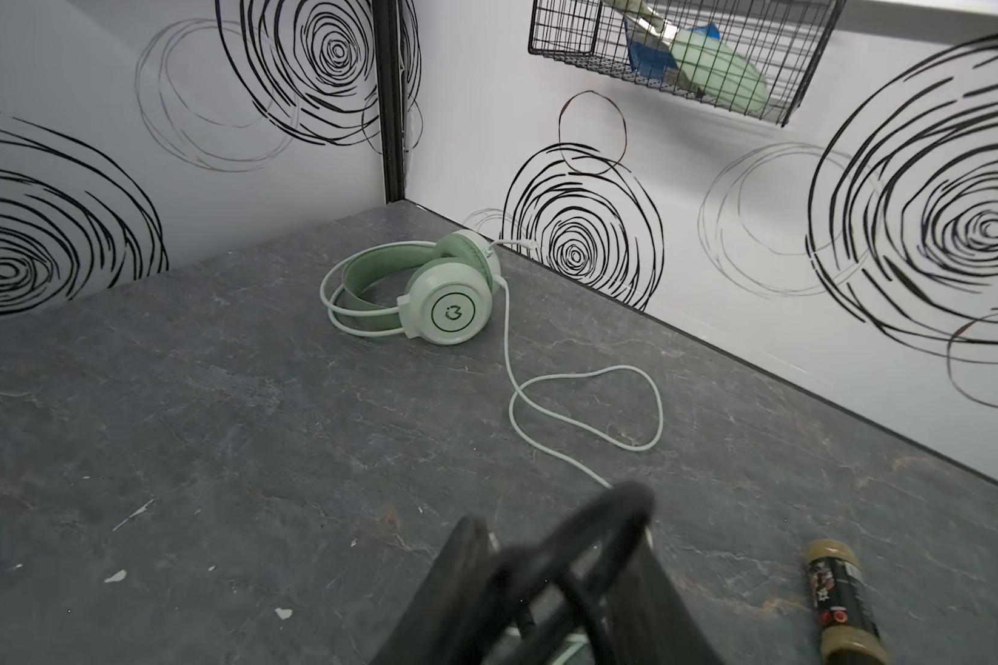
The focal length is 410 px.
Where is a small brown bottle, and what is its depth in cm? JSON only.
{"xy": [849, 625], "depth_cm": 28.8}
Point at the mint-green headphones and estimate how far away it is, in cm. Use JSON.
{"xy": [441, 312], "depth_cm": 47.2}
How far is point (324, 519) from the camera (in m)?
0.33
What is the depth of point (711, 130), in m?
0.54
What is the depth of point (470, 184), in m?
0.80
